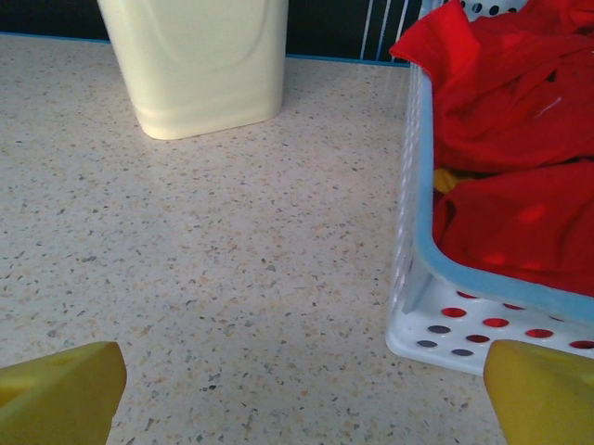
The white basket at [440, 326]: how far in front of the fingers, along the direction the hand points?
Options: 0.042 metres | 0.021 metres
0.042 metres
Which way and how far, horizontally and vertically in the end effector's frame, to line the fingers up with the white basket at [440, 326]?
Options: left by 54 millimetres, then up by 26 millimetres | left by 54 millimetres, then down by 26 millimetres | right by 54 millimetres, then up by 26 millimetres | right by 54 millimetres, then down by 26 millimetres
right by 54 millimetres, then down by 26 millimetres
